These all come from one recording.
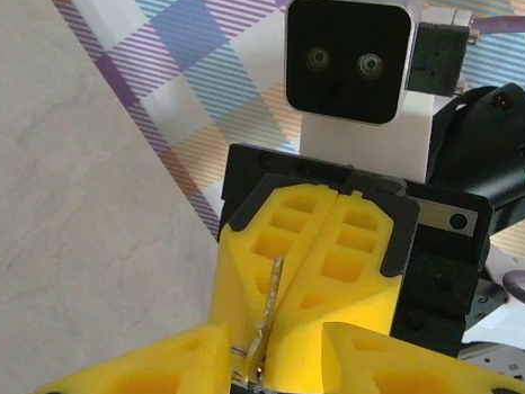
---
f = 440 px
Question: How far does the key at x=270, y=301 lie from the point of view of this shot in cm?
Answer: Looking through the camera, the key at x=270, y=301 is about 10.2 cm away.

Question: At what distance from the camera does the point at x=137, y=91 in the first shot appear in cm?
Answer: The point at x=137, y=91 in the first shot has a depth from the camera of 69.7 cm.

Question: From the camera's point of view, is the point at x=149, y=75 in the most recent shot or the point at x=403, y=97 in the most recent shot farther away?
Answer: Of the point at x=403, y=97 in the most recent shot and the point at x=149, y=75 in the most recent shot, the more distant from the viewpoint is the point at x=149, y=75 in the most recent shot.

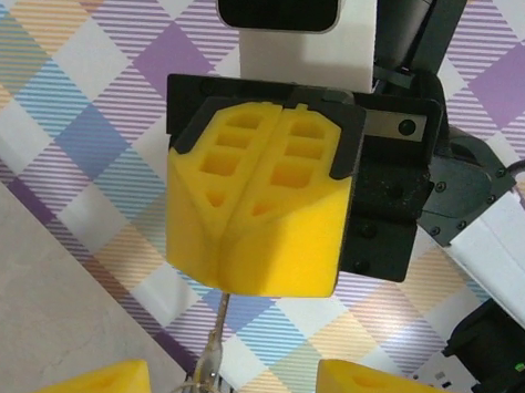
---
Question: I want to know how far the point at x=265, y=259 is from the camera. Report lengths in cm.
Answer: The depth of the point at x=265, y=259 is 9.9 cm.

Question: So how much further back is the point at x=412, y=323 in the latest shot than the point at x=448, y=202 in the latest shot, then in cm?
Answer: How much farther the point at x=412, y=323 in the latest shot is than the point at x=448, y=202 in the latest shot from the camera: 47.6 cm.

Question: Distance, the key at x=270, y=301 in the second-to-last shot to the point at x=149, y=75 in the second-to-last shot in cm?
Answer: distance from the key at x=270, y=301 in the second-to-last shot to the point at x=149, y=75 in the second-to-last shot is roughly 64.3 cm

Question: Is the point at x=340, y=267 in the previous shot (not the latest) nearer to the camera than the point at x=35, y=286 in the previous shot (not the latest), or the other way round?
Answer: The nearer to the camera, of the point at x=35, y=286 in the previous shot (not the latest) and the point at x=340, y=267 in the previous shot (not the latest), is the point at x=340, y=267 in the previous shot (not the latest).

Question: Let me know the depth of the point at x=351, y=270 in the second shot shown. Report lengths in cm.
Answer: From the lens, the point at x=351, y=270 in the second shot shown is about 17.2 cm away.

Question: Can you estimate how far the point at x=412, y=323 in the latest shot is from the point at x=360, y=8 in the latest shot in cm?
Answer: The real-world distance between the point at x=360, y=8 in the latest shot and the point at x=412, y=323 in the latest shot is approximately 68.6 cm.

